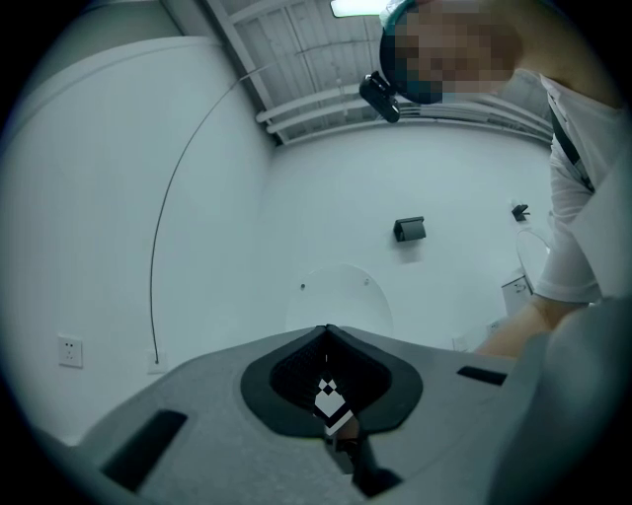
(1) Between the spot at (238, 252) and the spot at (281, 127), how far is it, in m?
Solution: ~1.48 m
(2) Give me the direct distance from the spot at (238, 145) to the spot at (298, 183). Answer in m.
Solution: ~0.63 m
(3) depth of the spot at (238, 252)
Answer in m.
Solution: ~0.94 m
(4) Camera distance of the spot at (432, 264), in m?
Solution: ~0.75 m
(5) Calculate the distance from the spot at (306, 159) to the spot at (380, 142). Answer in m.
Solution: ~0.80 m
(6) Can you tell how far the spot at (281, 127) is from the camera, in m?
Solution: ~1.37 m
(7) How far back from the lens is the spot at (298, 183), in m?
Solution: ~1.29 m
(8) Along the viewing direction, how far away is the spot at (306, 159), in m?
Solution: ~1.42 m
